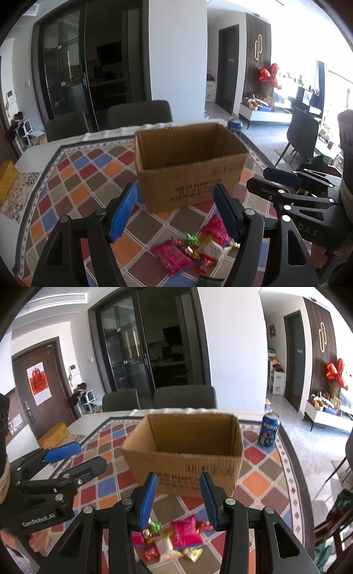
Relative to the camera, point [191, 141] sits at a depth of 377 mm.
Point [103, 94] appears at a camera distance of 2806 mm.
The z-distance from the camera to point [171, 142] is 362 mm.
